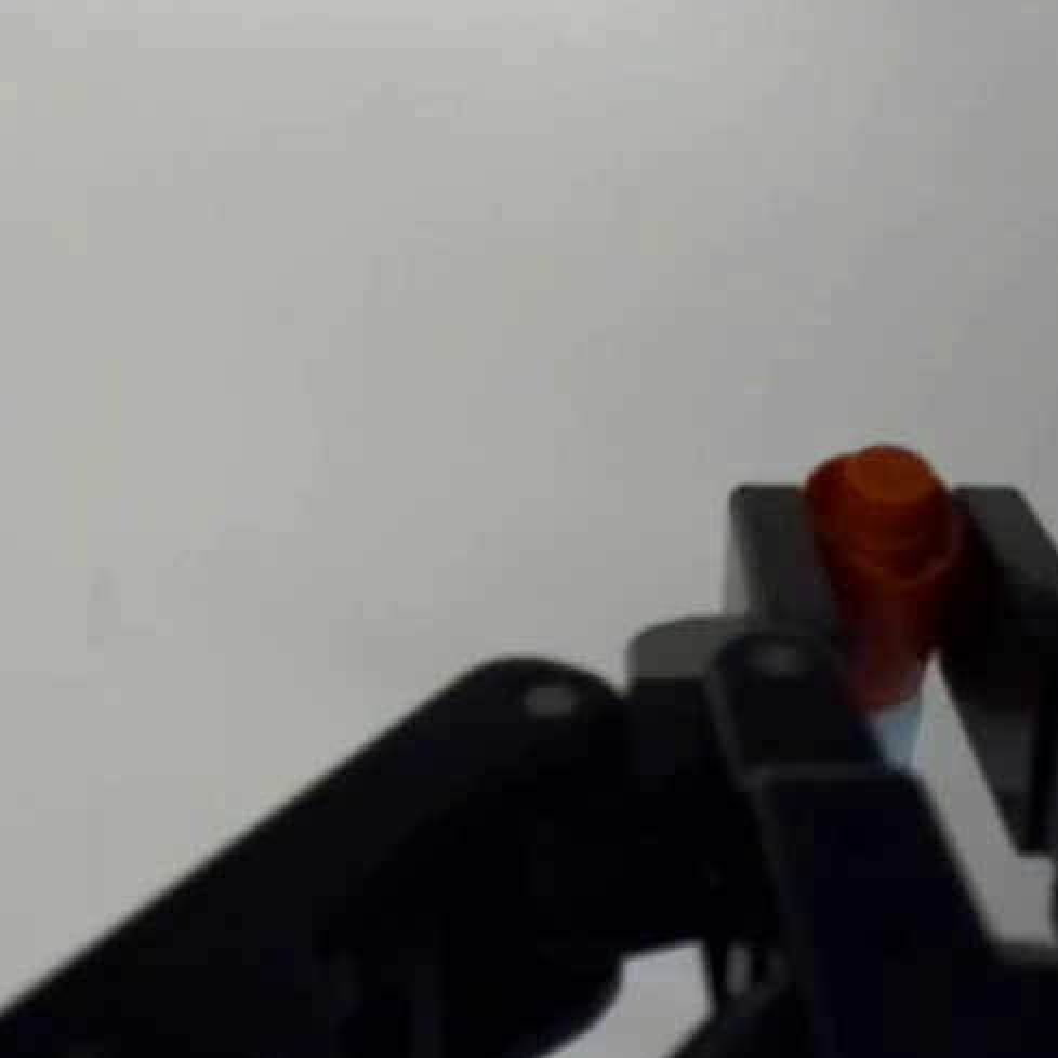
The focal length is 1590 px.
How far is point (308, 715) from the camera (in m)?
0.356
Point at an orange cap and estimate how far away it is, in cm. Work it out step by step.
Pixel: (875, 494)
Edges: (868, 449), (921, 679)
Span in the image = sqrt((921 - 868)^2 + (679 - 449)^2) = 236 px
Physical span ≈ 2.4 cm
Distance from the camera = focal length * physical span / span in the image = 1590 * 2.4 / 236 = 16.2 cm
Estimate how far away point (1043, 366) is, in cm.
32.0
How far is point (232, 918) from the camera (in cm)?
9.6
